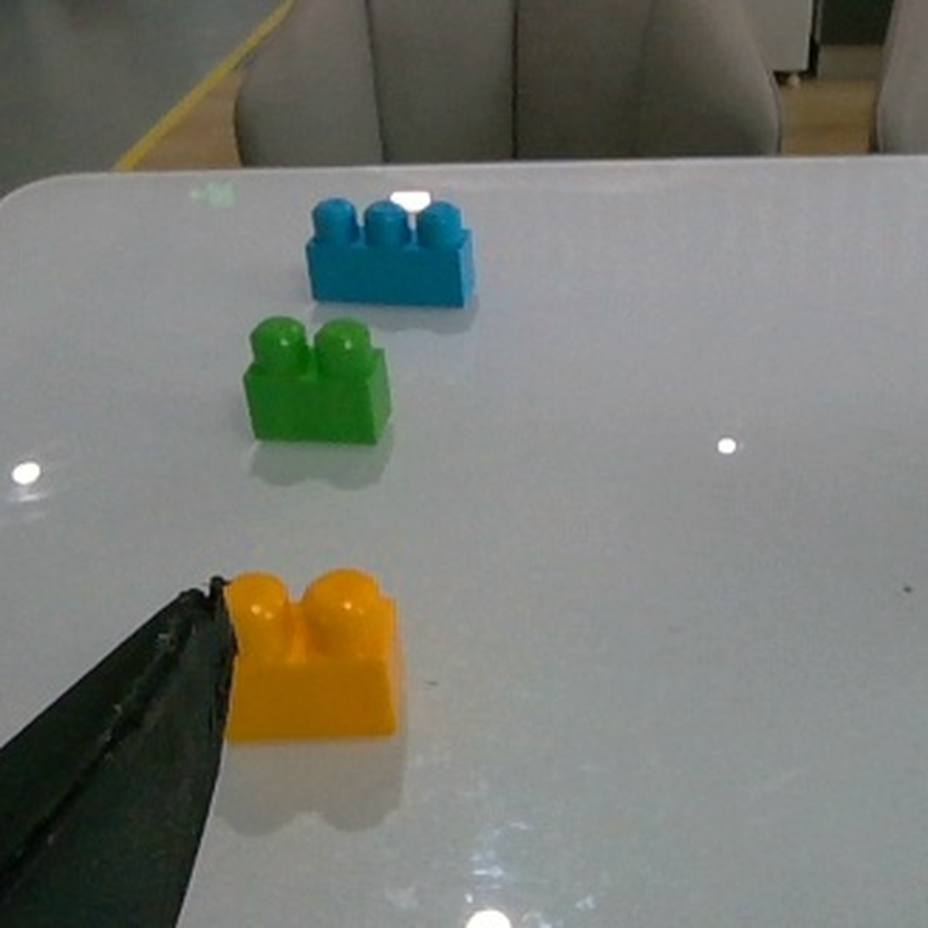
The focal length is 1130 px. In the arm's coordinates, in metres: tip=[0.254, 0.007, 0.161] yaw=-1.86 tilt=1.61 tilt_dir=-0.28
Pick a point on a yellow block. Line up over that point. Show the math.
Yellow block: at (315, 657)
Going straight down, the gripper lands: below the image
Offset right in the image ~ -0.086 m
Offset up in the image ~ 0.208 m
Image right, in the arm's axes = (cos(yaw), sin(yaw)) = (cos(-1.86), sin(-1.86)) = (-0.285, -0.958)
Image up, in the arm's axes = (-sin(yaw), cos(yaw)) = (0.958, -0.285)
Move = offset right * image right + offset up * image up = -0.086 * (-0.285, -0.958) + 0.208 * (0.958, -0.285) = (0.224, 0.023) m
Goal = tip + move = (0.254, 0.007) + (0.224, 0.023) = (0.478, 0.030) m
Length of the move = sqrt(0.224**2 + 0.023**2) = 0.225 m
Lined up before moving (within 0.02 m)? 0.225 >= 0.02, so no
